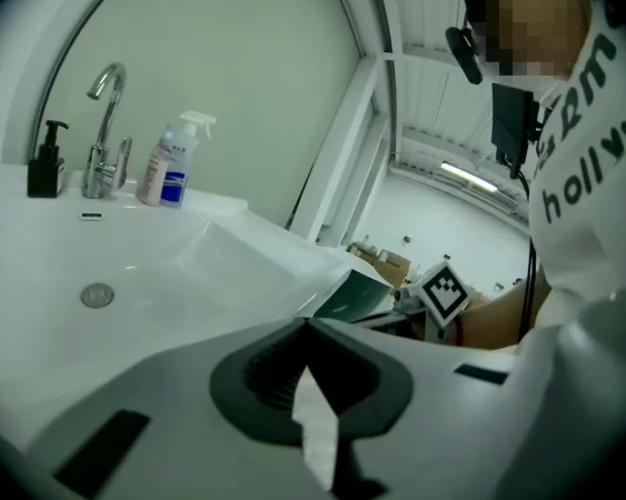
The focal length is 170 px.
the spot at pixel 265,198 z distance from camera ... 105.7 cm
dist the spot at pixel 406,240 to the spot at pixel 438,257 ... 88.6 cm
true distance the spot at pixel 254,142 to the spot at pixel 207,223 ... 59.2 cm
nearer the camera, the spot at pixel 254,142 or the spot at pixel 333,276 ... the spot at pixel 333,276
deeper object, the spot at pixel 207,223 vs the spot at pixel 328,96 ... the spot at pixel 328,96
